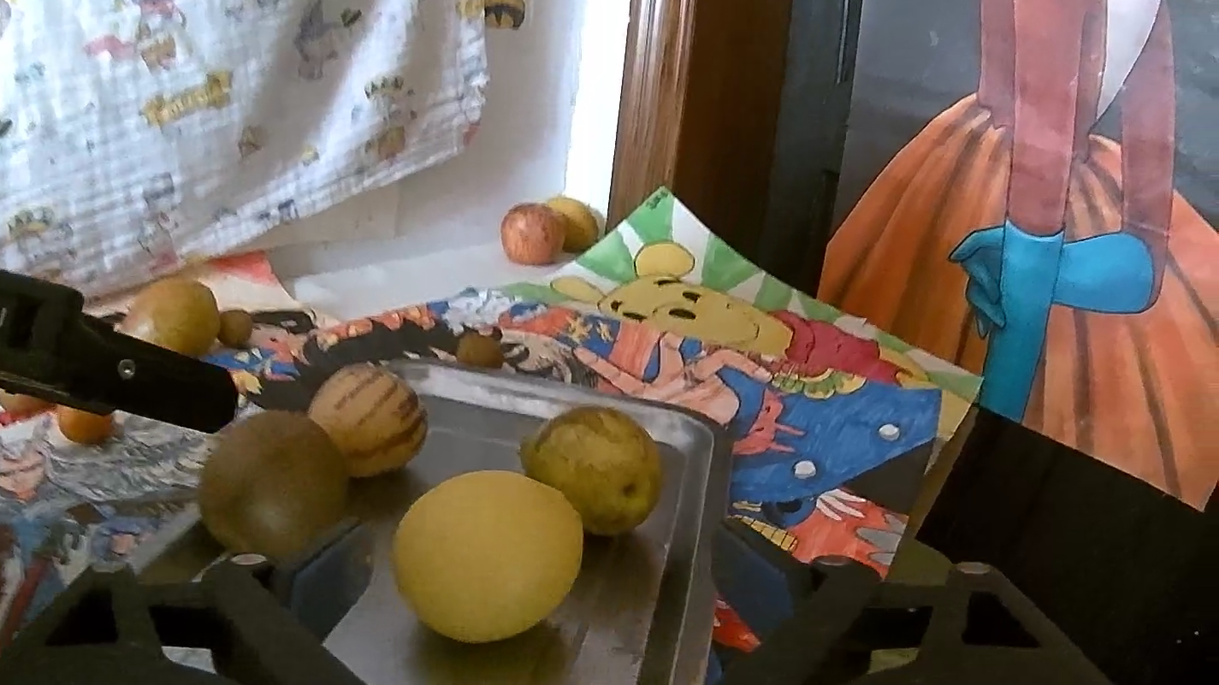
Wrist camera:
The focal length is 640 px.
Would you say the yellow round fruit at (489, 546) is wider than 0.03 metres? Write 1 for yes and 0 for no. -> 1
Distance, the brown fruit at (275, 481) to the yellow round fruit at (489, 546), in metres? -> 0.086 metres
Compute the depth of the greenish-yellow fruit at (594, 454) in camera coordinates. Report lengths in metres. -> 0.237 metres
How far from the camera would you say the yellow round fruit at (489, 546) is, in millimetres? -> 186 millimetres
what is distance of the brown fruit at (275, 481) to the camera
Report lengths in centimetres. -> 21.4 centimetres
